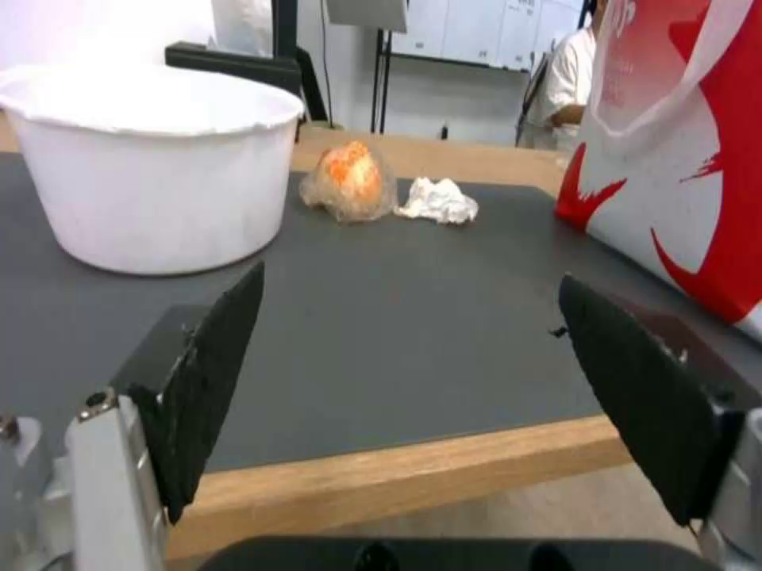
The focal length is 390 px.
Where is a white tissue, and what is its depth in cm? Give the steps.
Position in the image: (440, 201)
Edges: (409, 195), (478, 206)
Size in pixels = sqrt((478 - 409)^2 + (206 - 195)^2) = 70 px
Physical size: about 8.7 cm
Depth = focal length * physical size / size in pixels = 390 * 8.7 / 70 = 48.5 cm
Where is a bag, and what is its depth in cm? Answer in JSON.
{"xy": [663, 181], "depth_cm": 37.1}
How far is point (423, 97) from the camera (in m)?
3.144
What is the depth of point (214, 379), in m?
0.097
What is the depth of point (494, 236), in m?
0.453
